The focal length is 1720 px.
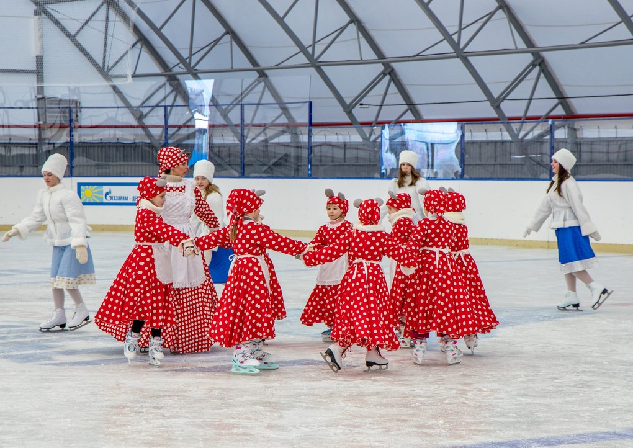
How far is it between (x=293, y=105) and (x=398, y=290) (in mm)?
21015

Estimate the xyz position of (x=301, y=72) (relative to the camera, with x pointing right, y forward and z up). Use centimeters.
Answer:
(-34, 4058, 358)

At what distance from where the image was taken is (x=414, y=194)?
14.2m

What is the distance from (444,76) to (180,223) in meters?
26.8

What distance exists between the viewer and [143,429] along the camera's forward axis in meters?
7.21

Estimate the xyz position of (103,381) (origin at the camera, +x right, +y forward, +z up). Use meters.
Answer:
(-1.12, 9.10, -0.84)

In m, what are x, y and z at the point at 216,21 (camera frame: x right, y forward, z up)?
(-2.41, 41.59, 4.90)

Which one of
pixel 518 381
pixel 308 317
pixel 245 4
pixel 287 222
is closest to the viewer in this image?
pixel 518 381

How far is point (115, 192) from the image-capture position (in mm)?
33613

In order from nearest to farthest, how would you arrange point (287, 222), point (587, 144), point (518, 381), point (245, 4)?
1. point (518, 381)
2. point (587, 144)
3. point (287, 222)
4. point (245, 4)

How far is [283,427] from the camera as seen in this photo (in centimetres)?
731

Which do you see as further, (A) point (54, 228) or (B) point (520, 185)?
(B) point (520, 185)

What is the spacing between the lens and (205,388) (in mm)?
8781

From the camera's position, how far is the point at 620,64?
3249 centimetres

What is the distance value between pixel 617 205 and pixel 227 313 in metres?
17.0

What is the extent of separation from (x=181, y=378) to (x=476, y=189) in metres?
19.3

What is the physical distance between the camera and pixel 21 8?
2437 cm

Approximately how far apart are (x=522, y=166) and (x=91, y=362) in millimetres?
18124

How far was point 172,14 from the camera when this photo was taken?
4091 centimetres

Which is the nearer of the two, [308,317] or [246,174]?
[308,317]

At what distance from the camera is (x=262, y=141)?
3193 centimetres

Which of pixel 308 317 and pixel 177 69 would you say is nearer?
pixel 308 317

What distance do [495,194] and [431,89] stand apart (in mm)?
10478
